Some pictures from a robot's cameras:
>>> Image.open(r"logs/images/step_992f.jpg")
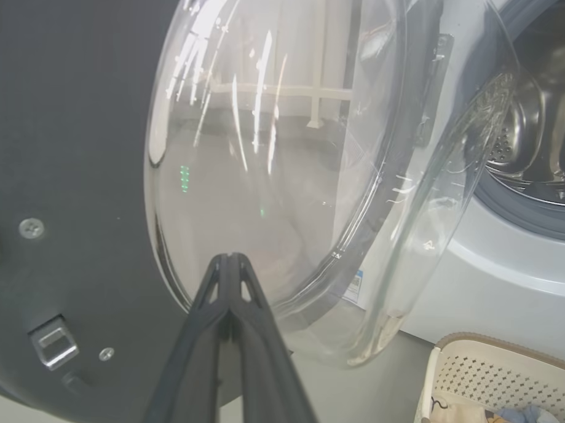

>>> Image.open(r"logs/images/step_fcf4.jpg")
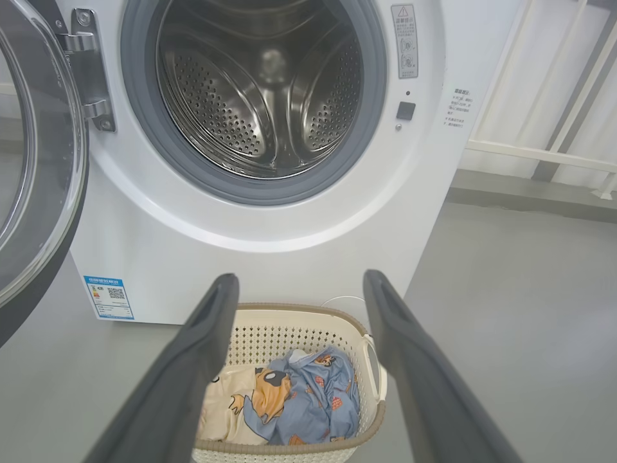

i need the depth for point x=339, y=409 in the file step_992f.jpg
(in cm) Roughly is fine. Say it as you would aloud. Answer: Fifty centimetres
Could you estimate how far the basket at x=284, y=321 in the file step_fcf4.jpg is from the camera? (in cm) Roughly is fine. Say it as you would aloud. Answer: Fifty-four centimetres
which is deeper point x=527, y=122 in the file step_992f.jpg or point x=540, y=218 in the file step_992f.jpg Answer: Point x=527, y=122 in the file step_992f.jpg
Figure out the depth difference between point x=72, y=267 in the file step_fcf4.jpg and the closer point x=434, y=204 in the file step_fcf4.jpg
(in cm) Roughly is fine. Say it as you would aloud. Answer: Twenty-two centimetres
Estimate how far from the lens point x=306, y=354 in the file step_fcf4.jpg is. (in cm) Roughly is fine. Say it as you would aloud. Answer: Fifty-one centimetres
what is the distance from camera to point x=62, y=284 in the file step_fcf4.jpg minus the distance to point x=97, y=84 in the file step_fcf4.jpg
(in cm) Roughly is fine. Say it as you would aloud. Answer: Twenty-nine centimetres
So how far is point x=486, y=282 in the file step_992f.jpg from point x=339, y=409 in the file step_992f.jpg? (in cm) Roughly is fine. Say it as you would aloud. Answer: Thirty centimetres
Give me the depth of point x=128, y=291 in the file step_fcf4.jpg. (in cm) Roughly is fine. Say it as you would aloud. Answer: Fifty-four centimetres
